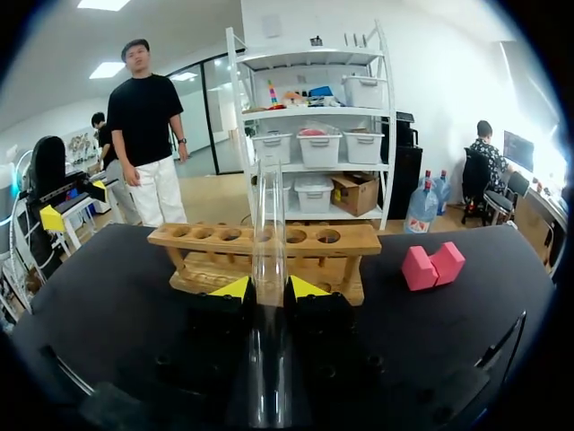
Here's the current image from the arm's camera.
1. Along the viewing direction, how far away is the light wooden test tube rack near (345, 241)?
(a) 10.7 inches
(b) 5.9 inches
(b) 5.9 inches
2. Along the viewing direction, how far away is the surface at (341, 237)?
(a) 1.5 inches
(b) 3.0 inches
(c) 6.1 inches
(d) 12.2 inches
(c) 6.1 inches
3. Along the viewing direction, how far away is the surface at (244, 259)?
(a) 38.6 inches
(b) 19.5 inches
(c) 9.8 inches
(c) 9.8 inches
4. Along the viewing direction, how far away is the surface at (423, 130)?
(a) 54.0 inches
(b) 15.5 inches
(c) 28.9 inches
(a) 54.0 inches
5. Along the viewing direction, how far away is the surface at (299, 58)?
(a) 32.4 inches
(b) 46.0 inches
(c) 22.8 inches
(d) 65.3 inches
(b) 46.0 inches
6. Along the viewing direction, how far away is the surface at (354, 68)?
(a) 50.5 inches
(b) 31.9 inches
(a) 50.5 inches
